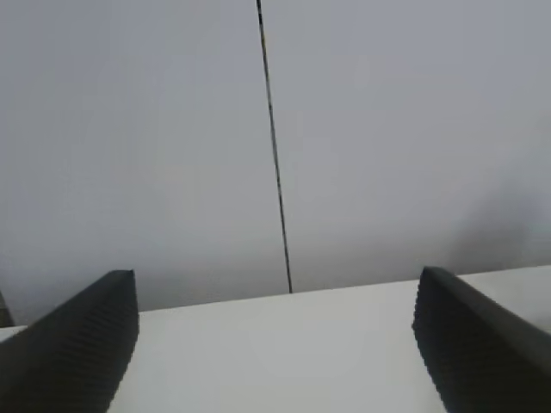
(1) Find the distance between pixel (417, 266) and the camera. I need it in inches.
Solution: 24.4 inches.
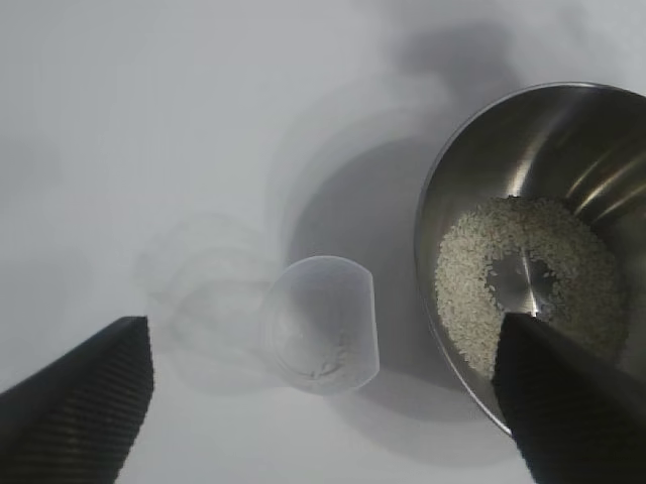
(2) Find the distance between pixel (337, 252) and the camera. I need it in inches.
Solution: 14.3 inches.
